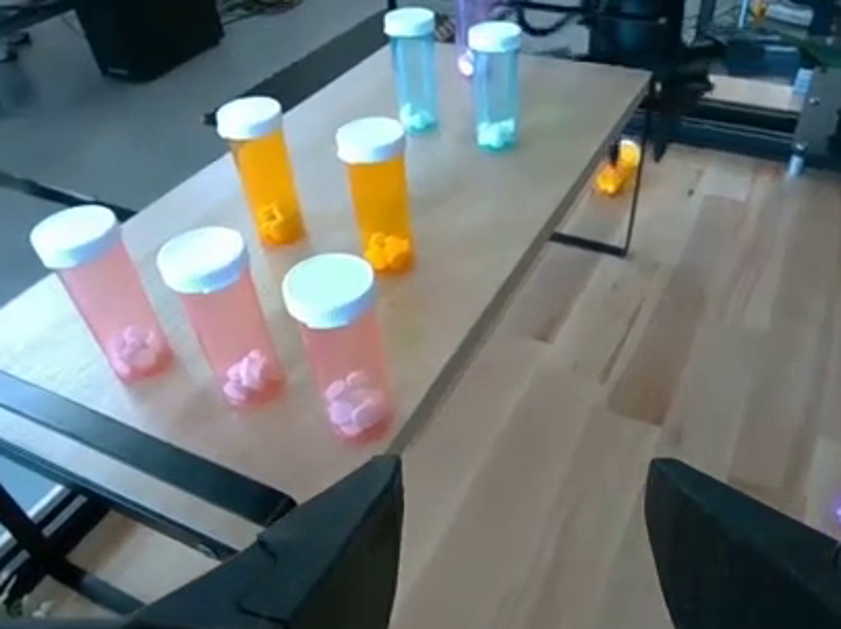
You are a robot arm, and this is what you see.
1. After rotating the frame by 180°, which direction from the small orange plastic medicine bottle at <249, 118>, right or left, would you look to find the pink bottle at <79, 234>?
Right
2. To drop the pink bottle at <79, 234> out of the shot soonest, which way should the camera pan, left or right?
Right
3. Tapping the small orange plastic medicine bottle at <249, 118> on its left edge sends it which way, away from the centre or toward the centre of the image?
Toward the centre
